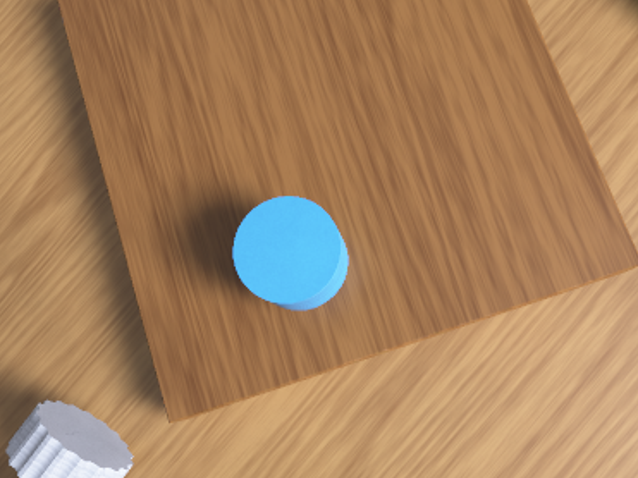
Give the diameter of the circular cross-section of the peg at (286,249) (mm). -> 34mm
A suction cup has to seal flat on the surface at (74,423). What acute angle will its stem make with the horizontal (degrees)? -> 0°
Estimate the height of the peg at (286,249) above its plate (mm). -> 24mm
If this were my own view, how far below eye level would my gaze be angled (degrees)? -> 75°
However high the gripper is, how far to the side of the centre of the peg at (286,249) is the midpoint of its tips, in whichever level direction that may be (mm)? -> 84mm
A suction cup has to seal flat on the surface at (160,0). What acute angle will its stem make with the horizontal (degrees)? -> 90°
